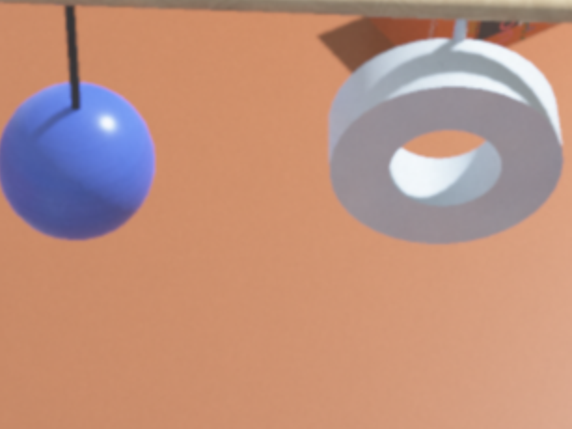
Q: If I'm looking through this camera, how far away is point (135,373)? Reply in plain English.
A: Looking through the camera, point (135,373) is about 67.4cm away.
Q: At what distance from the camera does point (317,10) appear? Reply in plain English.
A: Point (317,10) lies at roughly 46.6cm from the camera.
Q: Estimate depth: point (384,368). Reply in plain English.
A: In this image, the depth of point (384,368) is roughly 68.2cm.
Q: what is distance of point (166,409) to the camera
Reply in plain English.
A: Point (166,409) has a depth from the camera of 66.3cm.
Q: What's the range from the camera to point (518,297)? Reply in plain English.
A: The depth at point (518,297) is 70.9cm.
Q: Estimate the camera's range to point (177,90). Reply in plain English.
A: In camera coordinates, point (177,90) has a depth of 78.1cm.
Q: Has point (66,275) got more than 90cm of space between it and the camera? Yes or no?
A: No
